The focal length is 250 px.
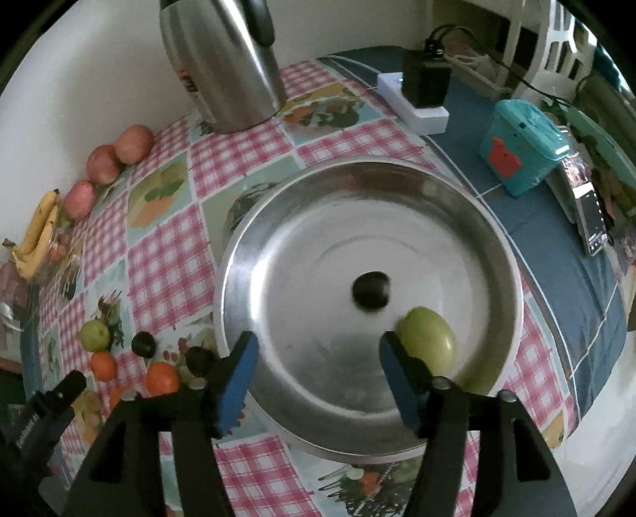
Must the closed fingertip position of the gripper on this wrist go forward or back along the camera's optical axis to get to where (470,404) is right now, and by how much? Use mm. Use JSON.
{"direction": "back", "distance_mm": 68}

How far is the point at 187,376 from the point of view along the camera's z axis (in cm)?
18.8

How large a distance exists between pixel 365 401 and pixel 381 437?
32mm

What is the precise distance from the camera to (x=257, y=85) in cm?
22.8

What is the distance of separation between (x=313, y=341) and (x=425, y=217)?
0.14m

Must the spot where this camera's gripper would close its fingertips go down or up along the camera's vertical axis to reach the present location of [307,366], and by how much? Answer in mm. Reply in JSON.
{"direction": "down", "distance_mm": 35}

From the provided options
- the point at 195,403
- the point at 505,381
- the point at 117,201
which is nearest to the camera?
the point at 195,403

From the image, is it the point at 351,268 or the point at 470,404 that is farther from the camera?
the point at 351,268

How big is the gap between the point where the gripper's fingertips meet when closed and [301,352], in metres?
0.06

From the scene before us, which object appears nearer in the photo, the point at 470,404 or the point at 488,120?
the point at 470,404

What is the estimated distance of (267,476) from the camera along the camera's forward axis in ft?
0.49

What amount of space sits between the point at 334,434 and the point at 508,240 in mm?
230

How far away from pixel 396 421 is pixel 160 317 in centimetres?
23.6

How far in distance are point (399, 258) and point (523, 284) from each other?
0.13 meters

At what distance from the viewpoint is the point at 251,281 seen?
0.19 meters

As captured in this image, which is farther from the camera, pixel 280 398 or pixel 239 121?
pixel 239 121

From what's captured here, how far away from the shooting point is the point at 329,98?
0.891ft

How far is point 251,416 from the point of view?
0.17 meters

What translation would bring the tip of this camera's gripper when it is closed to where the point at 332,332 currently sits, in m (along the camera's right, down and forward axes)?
(0.011, 0.009, 0.056)

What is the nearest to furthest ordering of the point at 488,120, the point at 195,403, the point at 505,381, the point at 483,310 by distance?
1. the point at 195,403
2. the point at 505,381
3. the point at 483,310
4. the point at 488,120

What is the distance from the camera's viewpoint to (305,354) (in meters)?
0.18

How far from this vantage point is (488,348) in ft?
0.48

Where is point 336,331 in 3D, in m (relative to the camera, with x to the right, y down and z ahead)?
(0.015, 0.045, 0.184)

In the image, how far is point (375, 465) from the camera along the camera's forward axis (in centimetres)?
14.3

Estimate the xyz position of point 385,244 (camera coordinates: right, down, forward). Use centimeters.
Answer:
(5.8, -2.4, 19.9)

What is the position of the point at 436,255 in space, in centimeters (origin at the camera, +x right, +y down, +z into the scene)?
(10.1, -1.5, 18.8)

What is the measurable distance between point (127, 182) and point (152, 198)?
0.11 meters
